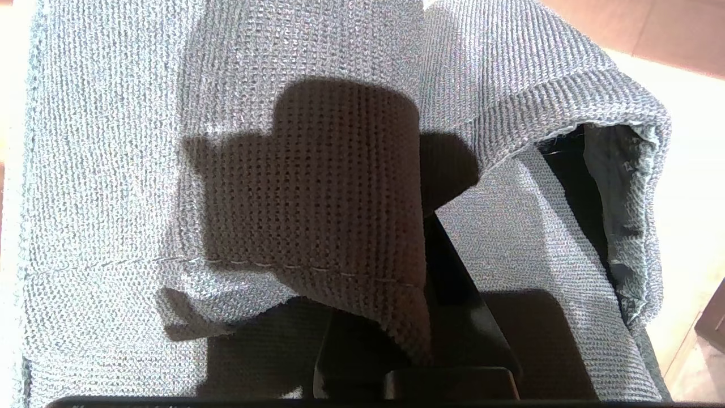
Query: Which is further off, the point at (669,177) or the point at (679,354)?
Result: The point at (679,354) is further.
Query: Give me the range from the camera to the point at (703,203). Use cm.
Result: Estimated at 47.9 cm.
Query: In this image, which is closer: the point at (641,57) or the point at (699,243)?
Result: The point at (641,57), by the look of it.
